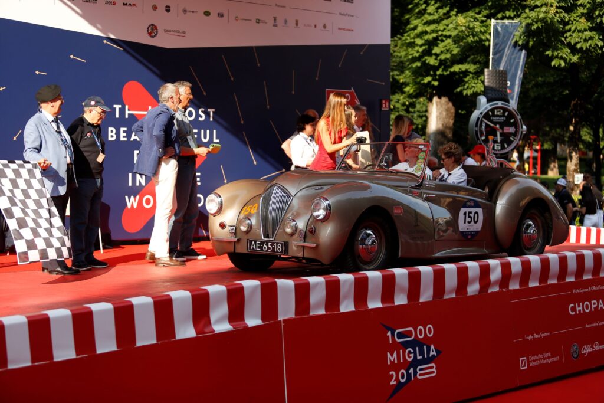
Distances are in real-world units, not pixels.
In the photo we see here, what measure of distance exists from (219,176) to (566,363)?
708 cm

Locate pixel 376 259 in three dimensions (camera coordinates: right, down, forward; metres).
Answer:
(0.68, 0.54, 7.05)

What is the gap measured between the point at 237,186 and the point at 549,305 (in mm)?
3462

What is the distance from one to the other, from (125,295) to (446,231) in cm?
319

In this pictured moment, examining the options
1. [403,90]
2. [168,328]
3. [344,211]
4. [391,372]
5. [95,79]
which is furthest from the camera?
[403,90]

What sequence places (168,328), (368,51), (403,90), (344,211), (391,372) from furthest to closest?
(403,90), (368,51), (344,211), (391,372), (168,328)

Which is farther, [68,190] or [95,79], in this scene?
[95,79]

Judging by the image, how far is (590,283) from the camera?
235 inches

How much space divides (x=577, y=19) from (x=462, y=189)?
52.2ft

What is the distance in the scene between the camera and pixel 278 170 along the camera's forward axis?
40.5 feet

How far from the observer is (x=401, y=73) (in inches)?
1198

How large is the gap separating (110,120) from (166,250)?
10.1 ft

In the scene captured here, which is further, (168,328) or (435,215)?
(435,215)

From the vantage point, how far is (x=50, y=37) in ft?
33.6

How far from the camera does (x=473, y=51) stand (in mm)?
23594

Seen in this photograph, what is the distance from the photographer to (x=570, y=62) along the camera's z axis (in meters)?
22.8

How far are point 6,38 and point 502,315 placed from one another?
753 centimetres

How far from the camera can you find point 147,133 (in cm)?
824

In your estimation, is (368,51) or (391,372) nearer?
(391,372)

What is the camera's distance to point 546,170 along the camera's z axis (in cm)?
7394

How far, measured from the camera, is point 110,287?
701 cm

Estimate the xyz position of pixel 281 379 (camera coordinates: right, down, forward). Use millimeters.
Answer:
(-110, 938, 4031)

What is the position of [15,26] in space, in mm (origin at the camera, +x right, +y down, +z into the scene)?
(-3721, -2272, 9922)
